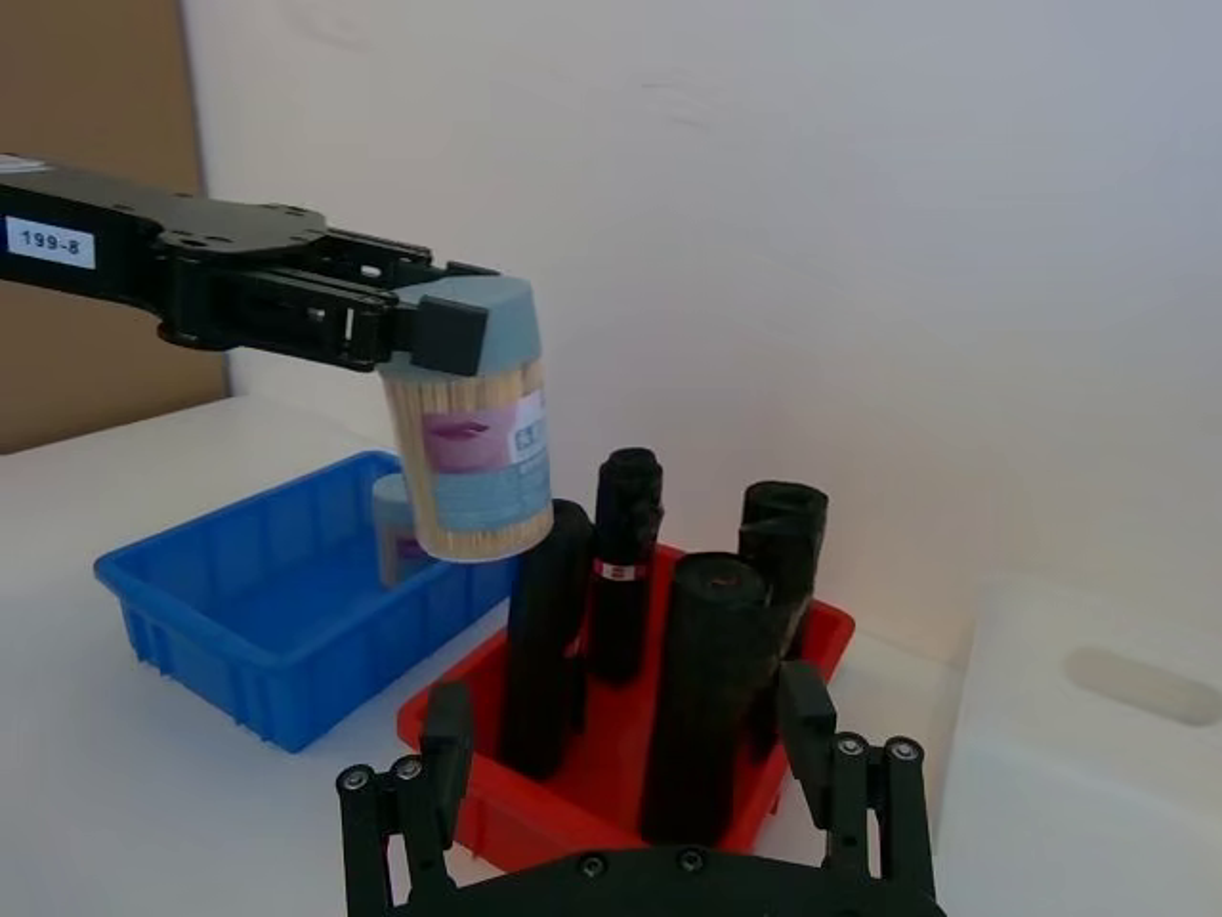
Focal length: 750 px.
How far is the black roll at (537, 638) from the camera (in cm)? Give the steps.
True size ≈ 3.5 cm
Endpoints: (509, 636), (577, 642)
Size in the image = √((577 - 509)² + (642 - 636)²) = 68 px
Depth = focal length · true size / size in the image = 750 · 3.5 / 68 = 38.6 cm
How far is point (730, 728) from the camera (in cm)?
35.3
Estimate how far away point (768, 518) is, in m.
0.41
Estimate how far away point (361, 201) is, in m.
0.72
